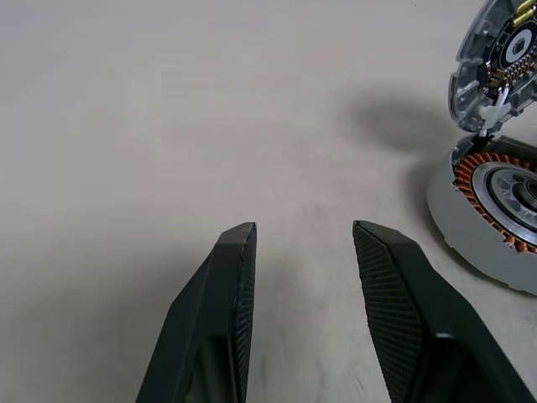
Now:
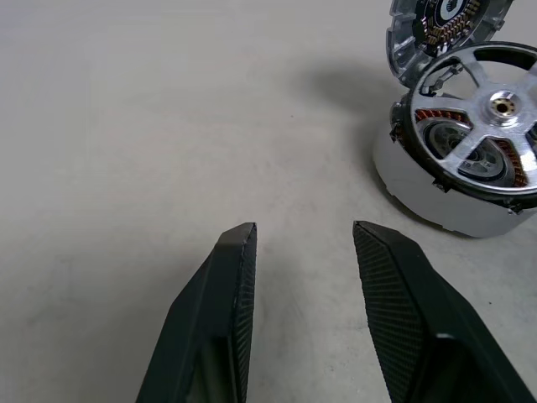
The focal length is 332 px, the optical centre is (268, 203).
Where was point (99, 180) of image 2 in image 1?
[145, 222]
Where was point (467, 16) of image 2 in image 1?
[532, 58]
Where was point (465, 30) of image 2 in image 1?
[528, 72]
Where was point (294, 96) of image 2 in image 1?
[339, 133]
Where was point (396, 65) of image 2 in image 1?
[456, 109]
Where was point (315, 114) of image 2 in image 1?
[363, 153]
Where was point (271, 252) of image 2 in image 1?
[324, 308]
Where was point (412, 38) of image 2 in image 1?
[476, 82]
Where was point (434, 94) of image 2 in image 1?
[491, 137]
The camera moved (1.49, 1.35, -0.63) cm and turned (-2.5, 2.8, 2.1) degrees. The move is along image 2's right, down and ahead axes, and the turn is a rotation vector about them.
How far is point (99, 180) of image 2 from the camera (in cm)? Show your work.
Match in image 1: (145, 222)
Lens distortion: small
Corrected for the turn = (145, 222) rotated by (2.5, -2.8, -2.1) degrees = (127, 213)
Disparity in y = 213 − 180 = 33 px
Pixels from centre = 213 − 203 = 10 px
Depth = (focal length × move down − pixels from centre × move ahead) ÷ disparity = (332 × 1.35 − 10 × (-0.63)) ÷ 33 = (448.2 − (-6.3)) ÷ 33 = 454.5 ÷ 33 = 13.8 cm
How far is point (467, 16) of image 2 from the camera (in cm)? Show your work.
Match in image 1: (532, 58)
Lens distortion: too large to triangulate
Depth ≈ 15.7 cm
